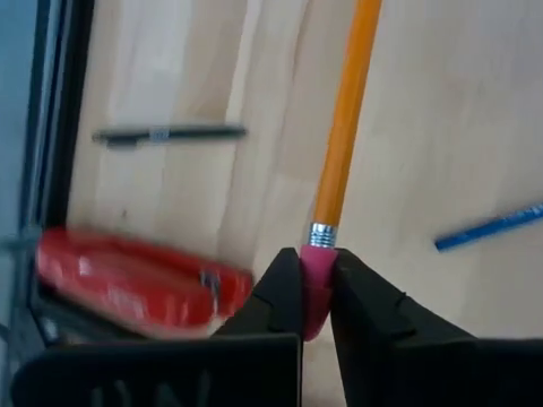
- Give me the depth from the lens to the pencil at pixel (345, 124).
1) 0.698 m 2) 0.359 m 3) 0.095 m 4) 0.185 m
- 3
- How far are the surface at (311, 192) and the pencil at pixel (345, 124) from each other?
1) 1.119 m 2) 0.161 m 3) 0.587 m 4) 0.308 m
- 2
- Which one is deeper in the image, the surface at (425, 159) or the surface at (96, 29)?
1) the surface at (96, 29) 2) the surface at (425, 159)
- 1
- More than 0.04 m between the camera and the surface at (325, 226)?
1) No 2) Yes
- 2
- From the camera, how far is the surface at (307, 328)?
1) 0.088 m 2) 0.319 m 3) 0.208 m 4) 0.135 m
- 1
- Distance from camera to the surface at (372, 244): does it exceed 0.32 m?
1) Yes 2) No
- 2
